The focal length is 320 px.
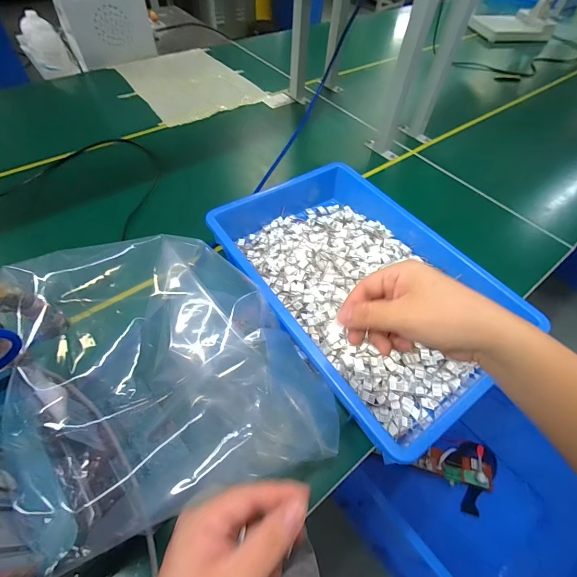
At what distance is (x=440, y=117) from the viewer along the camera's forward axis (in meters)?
1.63

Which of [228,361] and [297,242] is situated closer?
[228,361]

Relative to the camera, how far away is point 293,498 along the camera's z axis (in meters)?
0.23

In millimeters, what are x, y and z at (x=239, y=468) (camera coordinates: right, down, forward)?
(-55, 202, 358)

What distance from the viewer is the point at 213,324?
15.51 inches

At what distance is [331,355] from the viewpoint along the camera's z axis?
0.45 meters

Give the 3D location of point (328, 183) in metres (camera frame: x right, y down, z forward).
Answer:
(0.079, -0.207, 0.622)

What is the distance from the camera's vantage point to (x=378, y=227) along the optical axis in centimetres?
57.0

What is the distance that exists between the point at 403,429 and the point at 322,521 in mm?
750

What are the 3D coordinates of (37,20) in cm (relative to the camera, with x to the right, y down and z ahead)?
(-74.7, -79.9, 94.7)

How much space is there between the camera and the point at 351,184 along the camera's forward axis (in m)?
0.60

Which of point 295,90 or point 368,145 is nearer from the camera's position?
point 368,145

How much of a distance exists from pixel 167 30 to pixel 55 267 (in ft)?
4.32

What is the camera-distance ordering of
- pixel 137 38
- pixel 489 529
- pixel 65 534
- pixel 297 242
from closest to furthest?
1. pixel 65 534
2. pixel 297 242
3. pixel 489 529
4. pixel 137 38

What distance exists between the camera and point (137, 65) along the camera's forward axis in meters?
0.98

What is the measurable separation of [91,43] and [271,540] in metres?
1.25

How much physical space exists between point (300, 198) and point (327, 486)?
476 millimetres

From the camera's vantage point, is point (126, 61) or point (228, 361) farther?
point (126, 61)

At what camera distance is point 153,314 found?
1.196 feet

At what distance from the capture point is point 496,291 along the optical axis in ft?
1.48

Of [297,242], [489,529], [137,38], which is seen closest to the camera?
[297,242]

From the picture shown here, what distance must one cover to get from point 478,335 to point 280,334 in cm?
25.7

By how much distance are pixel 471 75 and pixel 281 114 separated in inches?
45.58
